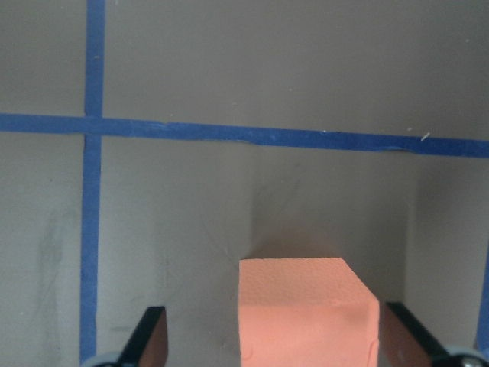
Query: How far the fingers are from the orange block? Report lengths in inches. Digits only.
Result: 0.8
